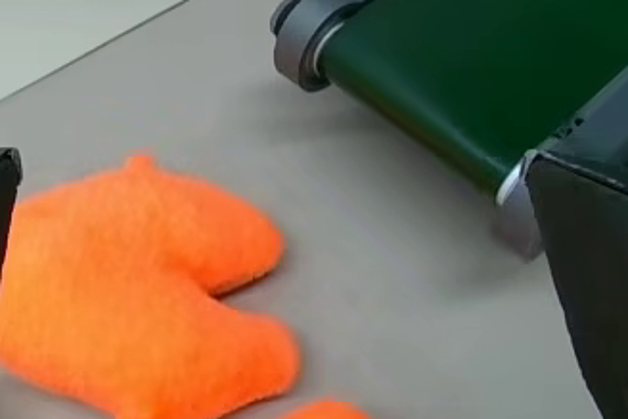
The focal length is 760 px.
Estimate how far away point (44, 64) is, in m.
0.357
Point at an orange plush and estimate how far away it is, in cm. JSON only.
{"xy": [112, 322], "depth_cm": 22.5}
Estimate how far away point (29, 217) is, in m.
0.244
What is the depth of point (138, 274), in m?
0.236
